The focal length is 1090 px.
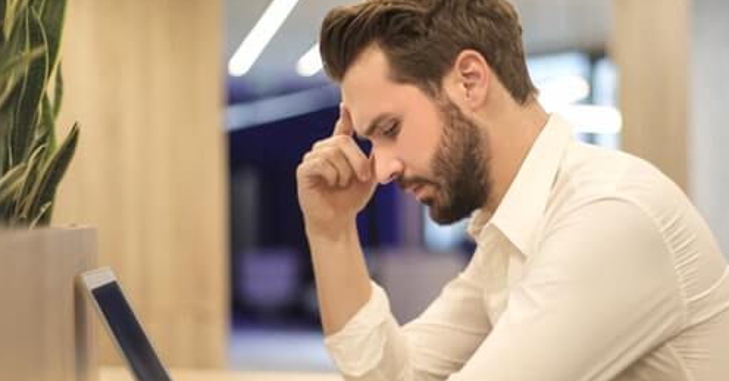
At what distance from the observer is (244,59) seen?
8.66 metres

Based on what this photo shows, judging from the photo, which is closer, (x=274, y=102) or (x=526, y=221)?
(x=526, y=221)

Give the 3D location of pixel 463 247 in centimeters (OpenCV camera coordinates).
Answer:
(80, 46, 871)

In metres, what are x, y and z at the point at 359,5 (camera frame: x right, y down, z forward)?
(-0.01, -0.28, 1.67)

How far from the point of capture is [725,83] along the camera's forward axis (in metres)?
4.84

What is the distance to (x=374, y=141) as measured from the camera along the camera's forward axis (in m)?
1.69

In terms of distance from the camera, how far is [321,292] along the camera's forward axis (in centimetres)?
173

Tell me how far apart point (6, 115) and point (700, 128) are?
4278mm

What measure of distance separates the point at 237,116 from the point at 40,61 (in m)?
12.6

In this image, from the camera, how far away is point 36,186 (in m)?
1.17

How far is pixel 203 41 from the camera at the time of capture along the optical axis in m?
4.36

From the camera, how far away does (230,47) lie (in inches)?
303

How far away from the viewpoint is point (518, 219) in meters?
1.49

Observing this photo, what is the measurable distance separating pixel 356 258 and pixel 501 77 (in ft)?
1.21

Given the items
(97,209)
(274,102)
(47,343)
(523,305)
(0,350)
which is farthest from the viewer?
(274,102)

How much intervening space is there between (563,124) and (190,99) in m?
2.90

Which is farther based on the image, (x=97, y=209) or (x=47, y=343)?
(x=97, y=209)

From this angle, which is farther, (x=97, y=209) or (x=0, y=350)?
(x=97, y=209)

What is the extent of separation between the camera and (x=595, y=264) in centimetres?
128

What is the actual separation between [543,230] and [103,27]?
321 centimetres

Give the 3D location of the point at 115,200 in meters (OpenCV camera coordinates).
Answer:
(-0.98, 0.04, 4.33)

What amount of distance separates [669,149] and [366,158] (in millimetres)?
3279

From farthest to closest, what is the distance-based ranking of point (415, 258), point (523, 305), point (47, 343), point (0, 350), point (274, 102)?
point (274, 102)
point (415, 258)
point (523, 305)
point (47, 343)
point (0, 350)
